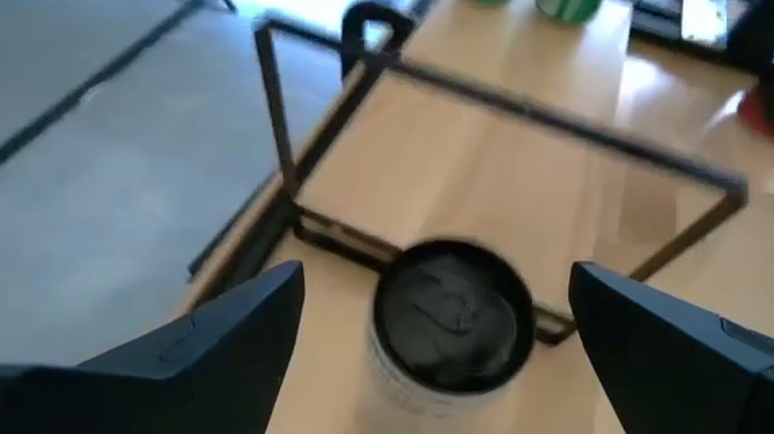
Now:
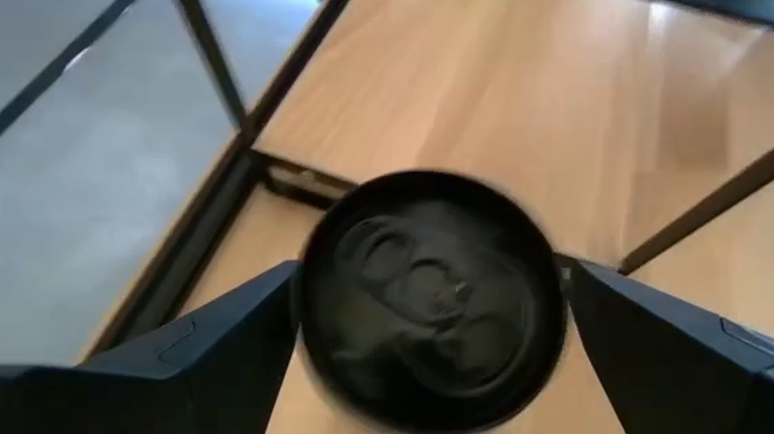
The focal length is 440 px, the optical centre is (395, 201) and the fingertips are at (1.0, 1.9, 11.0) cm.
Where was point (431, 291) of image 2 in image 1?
[454, 312]
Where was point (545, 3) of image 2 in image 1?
[533, 94]
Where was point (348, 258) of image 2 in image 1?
[405, 288]
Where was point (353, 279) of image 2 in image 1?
[409, 300]
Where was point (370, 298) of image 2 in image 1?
[420, 312]
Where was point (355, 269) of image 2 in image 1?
[410, 294]
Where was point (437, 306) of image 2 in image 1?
[458, 321]
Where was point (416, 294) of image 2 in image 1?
[445, 312]
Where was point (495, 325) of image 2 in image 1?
[492, 336]
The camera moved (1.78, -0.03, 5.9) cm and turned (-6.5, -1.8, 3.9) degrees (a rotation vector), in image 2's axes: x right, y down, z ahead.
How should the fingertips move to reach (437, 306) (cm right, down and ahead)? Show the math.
Match in image 1: (458, 321)
Lens distortion: small
Without the rotation = (458, 321) rotated by (6.5, 1.8, -3.9) degrees = (477, 264)
Disparity in y = 264 − 306 = -42 px
Pixels from centre = 264 − 201 = 63 px
Depth = (focal length × move down − pixels from centre × move ahead) ÷ disparity = (440 × (-0.03) − 63 × 5.9) ÷ (-42) = (-13.2 − 371.7) ÷ (-42) = -384.9 ÷ (-42) = 9.2 cm
Right of the camera = (x − centre x) × depth ÷ focal length = (437 − 395) × 9.2 ÷ 440 = 0.9 cm
Down from the camera = (y − centre y) × depth ÷ focal length = (306 − 201) × 9.2 ÷ 440 = 2.2 cm
From the fingertips = (right, down, depth) − fingertips = (0.9, 2.2, 9.2) − (1.0, 1.9, 11.0) = (-0.1, 0.3, -1.8) cm
Between the fingers? yes
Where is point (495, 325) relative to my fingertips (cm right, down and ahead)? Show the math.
Match in image 1: (492, 336)
Lens distortion: small
Without the rotation = (492, 336) rotated by (6.5, 1.8, -3.9) degrees = (511, 277)
Disparity in y = 277 − 325 = -48 px
Pixels from centre = 277 − 201 = 76 px
Depth = (focal length × move down − pixels from centre × move ahead) ÷ disparity = (440 × (-0.03) − 76 × 5.9) ÷ (-48) = (-13.2 − 448.4) ÷ (-48) = -461.6 ÷ (-48) = 9.6 cm
Right of the camera = (x − centre x) × depth ÷ focal length = (495 − 395) × 9.6 ÷ 440 = 2.2 cm
Down from the camera = (y − centre y) × depth ÷ focal length = (325 − 201) × 9.6 ÷ 440 = 2.7 cm
From the fingertips = (right, down, depth) − fingertips = (2.2, 2.7, 9.6) − (1.0, 1.9, 11.0) = (1.2, 0.8, -1.4) cm
Between the fingers? yes
